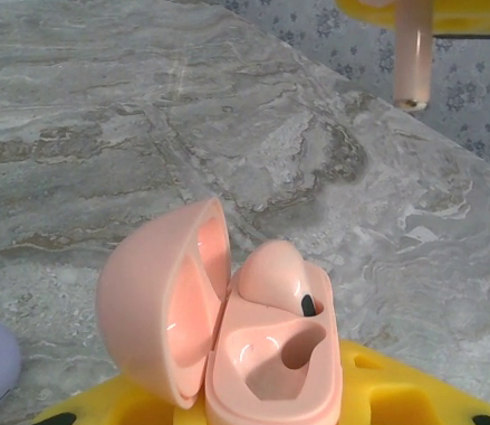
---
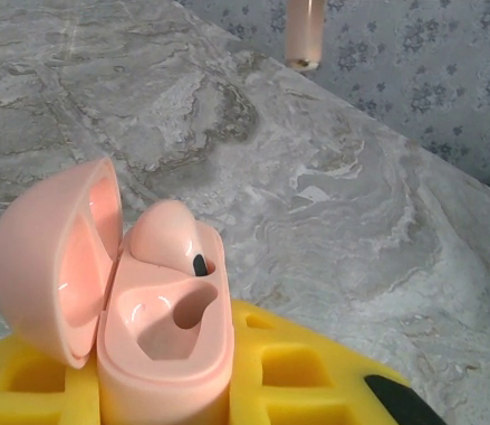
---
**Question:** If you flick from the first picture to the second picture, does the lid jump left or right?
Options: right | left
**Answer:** left

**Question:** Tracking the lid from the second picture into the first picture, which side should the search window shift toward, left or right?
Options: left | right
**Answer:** right

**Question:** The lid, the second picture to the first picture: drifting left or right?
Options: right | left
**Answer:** right

